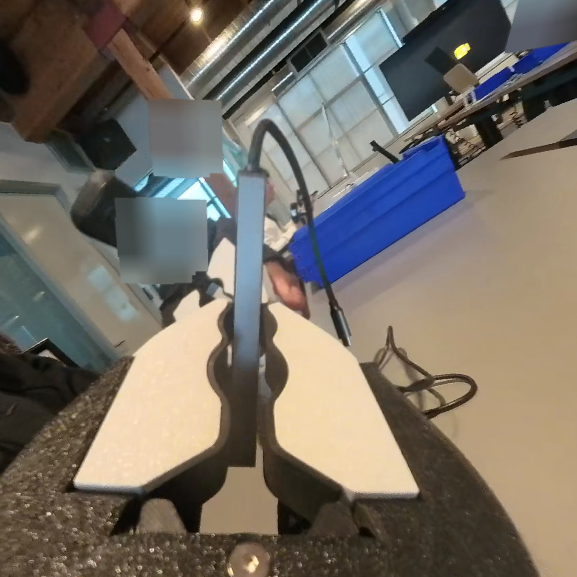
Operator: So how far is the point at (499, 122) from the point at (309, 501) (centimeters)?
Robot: Roughly 565.8 cm.
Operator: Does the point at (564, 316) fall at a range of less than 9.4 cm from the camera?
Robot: No.
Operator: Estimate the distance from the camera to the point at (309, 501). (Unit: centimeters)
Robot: Roughly 6.6 cm.
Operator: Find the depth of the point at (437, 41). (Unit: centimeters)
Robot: Roughly 508.1 cm.
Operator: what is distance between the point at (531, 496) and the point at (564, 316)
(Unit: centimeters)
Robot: Roughly 12.9 cm.
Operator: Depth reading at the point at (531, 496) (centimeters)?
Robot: Roughly 14.6 cm.
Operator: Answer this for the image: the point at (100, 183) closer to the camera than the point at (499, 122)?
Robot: Yes.
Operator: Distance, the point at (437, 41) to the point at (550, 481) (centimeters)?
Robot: Roughly 611.5 cm.
